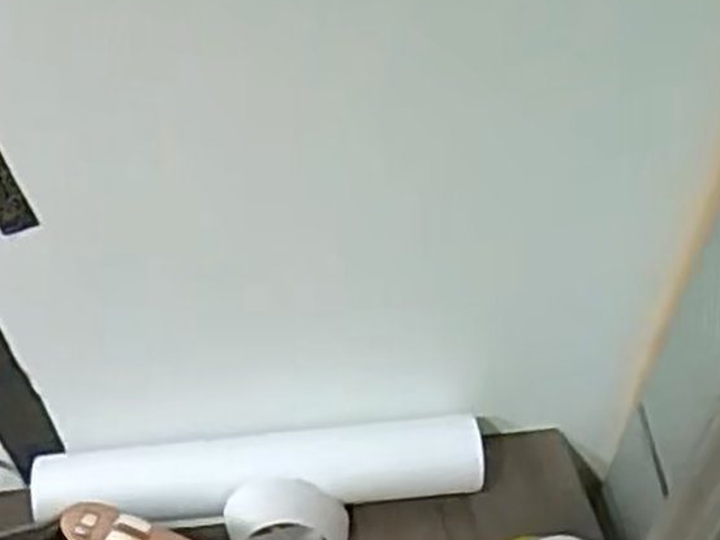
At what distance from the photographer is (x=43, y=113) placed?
613 millimetres

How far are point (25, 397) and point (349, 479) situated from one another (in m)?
0.266

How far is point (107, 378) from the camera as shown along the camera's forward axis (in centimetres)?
79.0

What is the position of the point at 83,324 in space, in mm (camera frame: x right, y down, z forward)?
(-210, 42, 756)

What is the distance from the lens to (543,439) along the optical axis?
0.865 m

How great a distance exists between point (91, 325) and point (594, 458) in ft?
1.550

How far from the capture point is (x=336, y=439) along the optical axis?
80.6 centimetres

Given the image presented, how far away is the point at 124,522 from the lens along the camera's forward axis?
558 mm

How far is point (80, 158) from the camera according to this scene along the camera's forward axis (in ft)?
2.111

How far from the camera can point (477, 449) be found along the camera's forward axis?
0.801 m

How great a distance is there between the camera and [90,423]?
803mm

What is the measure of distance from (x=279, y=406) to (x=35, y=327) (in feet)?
0.666

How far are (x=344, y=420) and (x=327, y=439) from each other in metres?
0.021

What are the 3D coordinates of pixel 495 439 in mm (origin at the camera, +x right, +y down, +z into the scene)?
(119, 149, 869)

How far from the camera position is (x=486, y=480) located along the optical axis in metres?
0.826

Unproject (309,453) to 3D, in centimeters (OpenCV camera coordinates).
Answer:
(-4.1, 14.8, 79.8)
